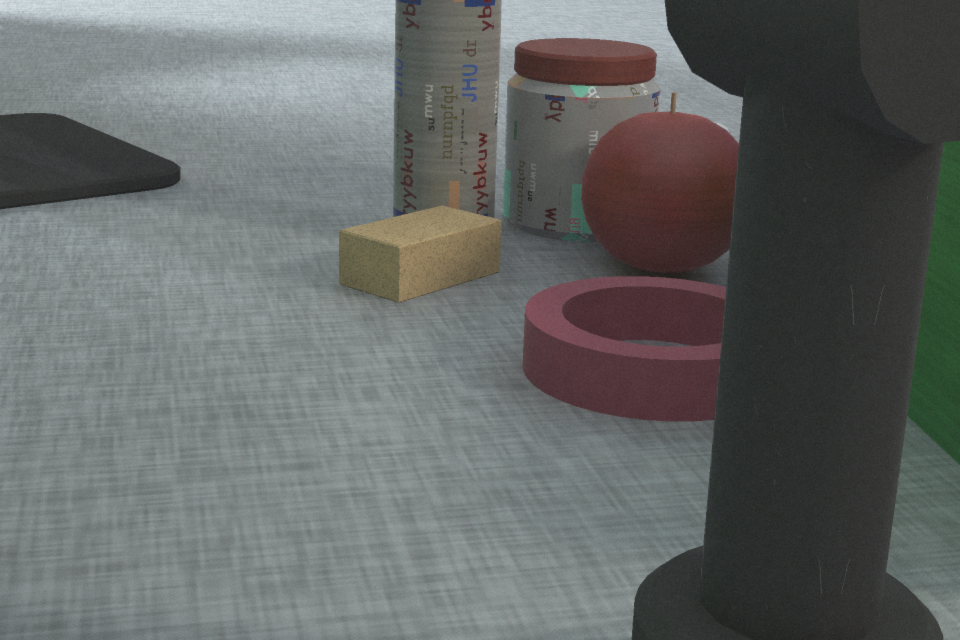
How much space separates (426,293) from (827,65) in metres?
0.410

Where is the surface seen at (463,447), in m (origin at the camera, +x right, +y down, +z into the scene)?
(-0.006, 0.044, 0.499)

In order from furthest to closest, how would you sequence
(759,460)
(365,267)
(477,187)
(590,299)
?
(477,187) > (365,267) > (590,299) > (759,460)

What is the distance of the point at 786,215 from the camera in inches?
11.31

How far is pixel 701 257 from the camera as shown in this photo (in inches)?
27.01

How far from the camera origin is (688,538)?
43.8 cm

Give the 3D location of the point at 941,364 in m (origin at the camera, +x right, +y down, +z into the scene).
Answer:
(0.164, 0.016, 0.510)

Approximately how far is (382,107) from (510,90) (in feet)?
1.233

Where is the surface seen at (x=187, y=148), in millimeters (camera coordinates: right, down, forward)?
(-195, -114, 955)

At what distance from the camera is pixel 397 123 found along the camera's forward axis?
725mm

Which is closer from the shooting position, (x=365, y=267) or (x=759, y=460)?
(x=759, y=460)

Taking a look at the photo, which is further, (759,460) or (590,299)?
(590,299)

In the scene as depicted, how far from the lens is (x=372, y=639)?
1.238 feet

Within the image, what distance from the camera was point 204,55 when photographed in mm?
1355

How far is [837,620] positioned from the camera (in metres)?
0.312

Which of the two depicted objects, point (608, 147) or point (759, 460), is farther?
point (608, 147)

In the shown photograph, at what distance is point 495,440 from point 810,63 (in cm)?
25.9

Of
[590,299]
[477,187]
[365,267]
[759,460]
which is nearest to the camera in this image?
[759,460]

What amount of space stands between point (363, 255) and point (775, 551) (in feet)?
1.240

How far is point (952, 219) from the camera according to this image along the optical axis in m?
0.501

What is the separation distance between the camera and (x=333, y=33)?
1534 mm

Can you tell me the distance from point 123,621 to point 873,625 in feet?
0.634
